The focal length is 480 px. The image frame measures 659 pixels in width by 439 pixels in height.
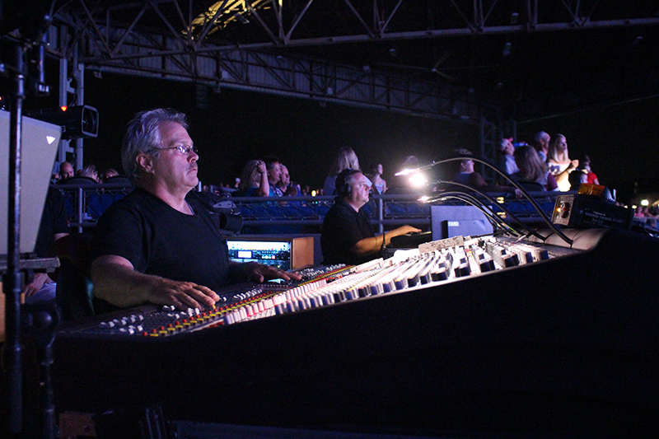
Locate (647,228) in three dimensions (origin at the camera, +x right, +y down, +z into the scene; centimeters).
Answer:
(101, 3, 153)

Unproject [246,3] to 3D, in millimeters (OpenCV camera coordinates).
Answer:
(-1207, -3146, 7039)

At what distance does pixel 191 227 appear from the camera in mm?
1845

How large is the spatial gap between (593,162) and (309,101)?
731 centimetres

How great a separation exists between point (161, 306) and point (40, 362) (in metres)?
0.43

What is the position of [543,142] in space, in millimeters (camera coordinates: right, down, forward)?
(2423, -868, 5473)

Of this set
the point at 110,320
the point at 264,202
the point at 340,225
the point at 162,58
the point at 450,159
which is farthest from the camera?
the point at 162,58

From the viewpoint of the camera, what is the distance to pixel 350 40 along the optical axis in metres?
7.29

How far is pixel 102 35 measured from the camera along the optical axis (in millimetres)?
8133

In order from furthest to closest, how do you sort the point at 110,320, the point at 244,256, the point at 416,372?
the point at 244,256, the point at 110,320, the point at 416,372

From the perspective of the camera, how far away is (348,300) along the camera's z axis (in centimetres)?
77

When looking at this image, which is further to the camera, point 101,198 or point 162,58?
point 162,58

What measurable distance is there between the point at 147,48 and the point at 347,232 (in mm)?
7557

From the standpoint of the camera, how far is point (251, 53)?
10398 millimetres

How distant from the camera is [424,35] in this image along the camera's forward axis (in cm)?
725

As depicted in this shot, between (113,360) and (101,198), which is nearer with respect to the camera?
(113,360)

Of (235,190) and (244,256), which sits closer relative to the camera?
(244,256)

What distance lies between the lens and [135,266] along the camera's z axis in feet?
5.06

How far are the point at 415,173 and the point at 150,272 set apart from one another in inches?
41.4

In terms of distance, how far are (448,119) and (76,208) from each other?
9695 millimetres

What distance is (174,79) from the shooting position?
9.58 m

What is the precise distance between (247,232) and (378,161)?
326 inches

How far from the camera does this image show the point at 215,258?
1878mm
